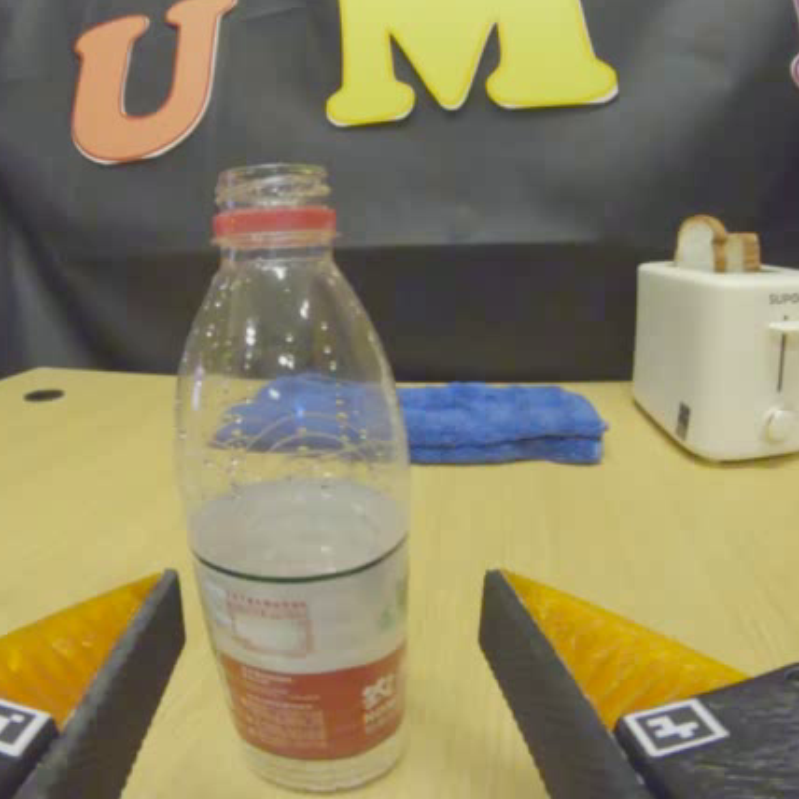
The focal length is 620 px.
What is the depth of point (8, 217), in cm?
96.8
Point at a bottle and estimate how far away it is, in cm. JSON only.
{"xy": [290, 415], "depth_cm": 14.2}
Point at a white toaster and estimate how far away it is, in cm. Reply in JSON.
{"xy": [730, 312], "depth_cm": 38.6}
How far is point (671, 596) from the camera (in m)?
0.257
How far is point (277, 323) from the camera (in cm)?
14.4
